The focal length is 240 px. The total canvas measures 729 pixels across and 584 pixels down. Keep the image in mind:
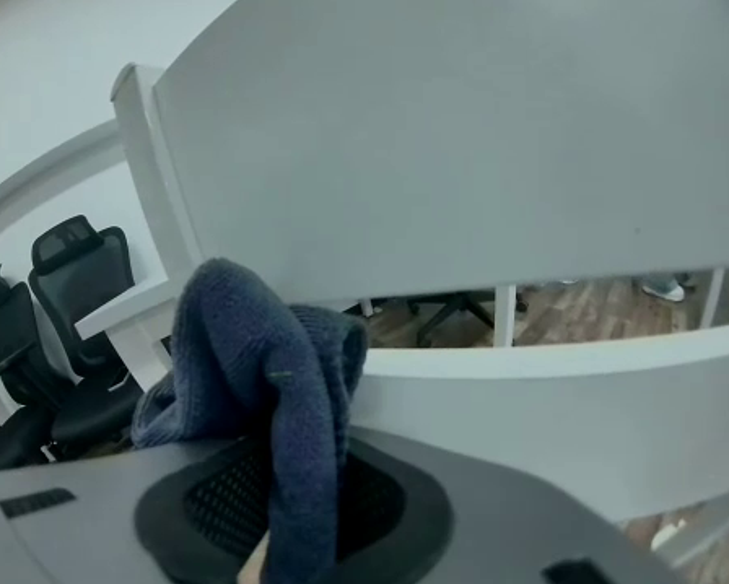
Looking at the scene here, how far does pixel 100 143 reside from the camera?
638 mm

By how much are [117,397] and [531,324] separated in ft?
5.687

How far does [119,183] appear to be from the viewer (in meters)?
0.744

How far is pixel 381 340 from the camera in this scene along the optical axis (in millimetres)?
1333

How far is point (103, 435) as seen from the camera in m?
0.423

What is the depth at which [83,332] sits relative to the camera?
0.574 ft

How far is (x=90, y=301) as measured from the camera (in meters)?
0.676

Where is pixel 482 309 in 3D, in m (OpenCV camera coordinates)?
(0.563, 0.080, 1.162)

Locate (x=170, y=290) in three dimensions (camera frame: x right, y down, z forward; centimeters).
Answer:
(-22.0, -0.4, 22.7)

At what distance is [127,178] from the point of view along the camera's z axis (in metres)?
0.763

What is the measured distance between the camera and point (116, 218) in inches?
30.29

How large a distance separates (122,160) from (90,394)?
1.058 m

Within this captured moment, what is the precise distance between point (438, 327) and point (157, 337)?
126.7 cm

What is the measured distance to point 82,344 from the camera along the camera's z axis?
63.4 cm

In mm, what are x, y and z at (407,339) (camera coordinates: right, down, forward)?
(228, 243, 1291)
